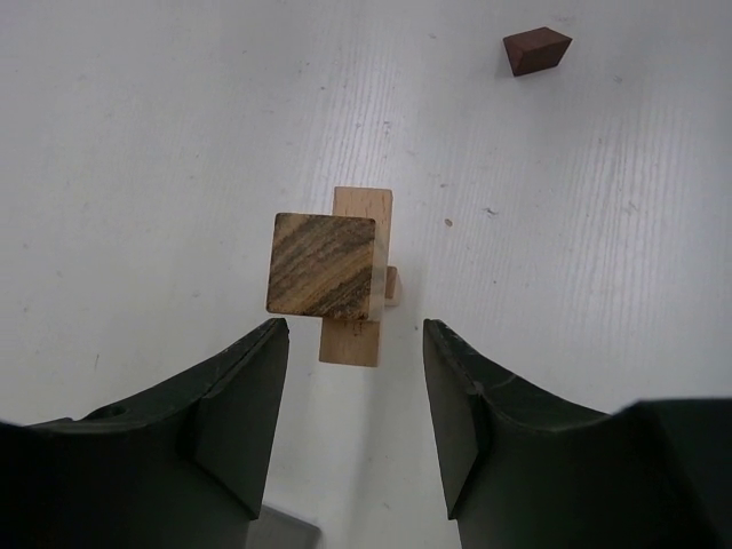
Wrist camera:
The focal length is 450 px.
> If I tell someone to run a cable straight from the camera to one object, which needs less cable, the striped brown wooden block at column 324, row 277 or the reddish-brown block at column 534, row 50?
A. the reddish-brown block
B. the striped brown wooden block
B. the striped brown wooden block
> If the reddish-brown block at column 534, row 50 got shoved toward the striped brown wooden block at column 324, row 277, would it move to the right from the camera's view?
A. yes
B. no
B. no
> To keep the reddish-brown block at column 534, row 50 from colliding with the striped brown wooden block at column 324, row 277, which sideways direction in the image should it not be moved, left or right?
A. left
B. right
A. left
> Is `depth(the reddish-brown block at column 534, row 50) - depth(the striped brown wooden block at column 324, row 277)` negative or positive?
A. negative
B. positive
B. positive
